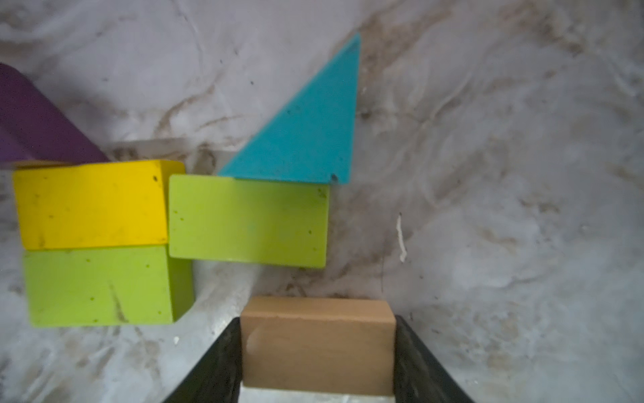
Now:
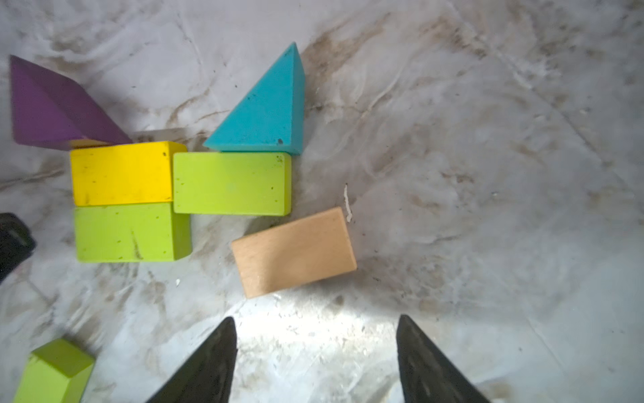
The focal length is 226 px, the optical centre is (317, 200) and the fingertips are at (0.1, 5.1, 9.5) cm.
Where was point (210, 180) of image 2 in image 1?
[222, 216]
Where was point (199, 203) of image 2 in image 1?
[206, 246]
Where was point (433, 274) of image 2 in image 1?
[505, 324]
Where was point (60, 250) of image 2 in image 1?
[8, 301]
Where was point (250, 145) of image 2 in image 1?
[288, 179]
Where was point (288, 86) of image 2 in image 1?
[349, 99]
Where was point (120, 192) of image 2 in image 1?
[91, 232]
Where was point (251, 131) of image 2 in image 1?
[291, 160]
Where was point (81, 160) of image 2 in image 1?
[29, 185]
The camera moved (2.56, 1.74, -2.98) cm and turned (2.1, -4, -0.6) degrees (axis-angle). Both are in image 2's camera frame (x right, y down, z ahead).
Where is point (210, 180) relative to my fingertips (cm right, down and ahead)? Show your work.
In image 1: (222, 216)
Lens distortion: small
Corrected for the turn = (222, 216) rotated by (-2.1, 4, 0.6) degrees = (240, 223)
Shift in y = 223 − 180 = 43 px
Pixels from centre = 223 − 200 = 23 px
Depth = (focal length × move down − pixels from centre × move ahead) ÷ shift = (226 × 1.74 − 23 × (-2.98)) ÷ 43 = (393.24 − (-68.54)) ÷ 43 = 461.78 ÷ 43 = 10.7 cm
Right of the camera = (x − centre x) × depth ÷ focal length = (210 − 317) × 10.7 ÷ 226 = -5.1 cm
Down from the camera = (y − centre y) × depth ÷ focal length = (180 − 200) × 10.7 ÷ 226 = -0.9 cm
From the fingertips = (right, down, depth) − fingertips = (-5.1, -0.9, 10.7) − (0.1, 5.1, 9.5) = (-5.2, -6.0, 1.2) cm
Between the fingers? no
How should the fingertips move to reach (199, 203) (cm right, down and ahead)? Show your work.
In image 1: (206, 246)
Lens distortion: small
Corrected for the turn = (206, 246) rotated by (-2.1, 4, 0.6) degrees = (224, 252)
Shift in y = 252 − 203 = 49 px
Pixels from centre = 252 − 200 = 52 px
Depth = (focal length × move down − pixels from centre × move ahead) ÷ shift = (226 × 1.74 − 52 × (-2.98)) ÷ 49 = (393.24 − (-154.96)) ÷ 49 = 548.2 ÷ 49 = 11.2 cm
Right of the camera = (x − centre x) × depth ÷ focal length = (199 − 317) × 11.2 ÷ 226 = -5.8 cm
Down from the camera = (y − centre y) × depth ÷ focal length = (203 − 200) × 11.2 ÷ 226 = 0.1 cm
From the fingertips = (right, down, depth) − fingertips = (-5.8, 0.1, 11.2) − (0.1, 5.1, 9.5) = (-5.9, -5.0, 1.7) cm
Between the fingers? no
